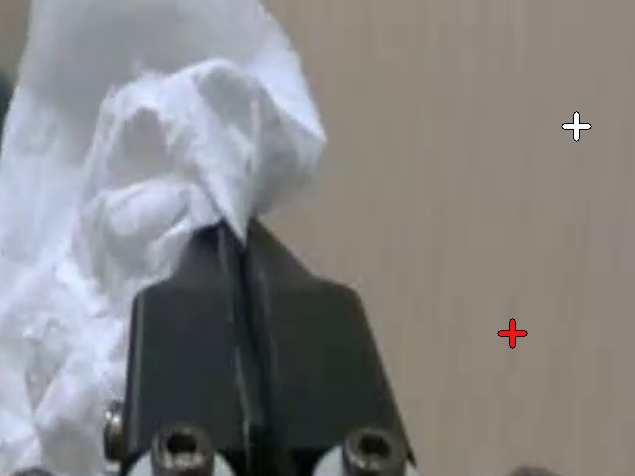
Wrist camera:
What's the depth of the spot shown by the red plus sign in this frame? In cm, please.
about 90.6 cm

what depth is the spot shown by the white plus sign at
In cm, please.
about 86.4 cm

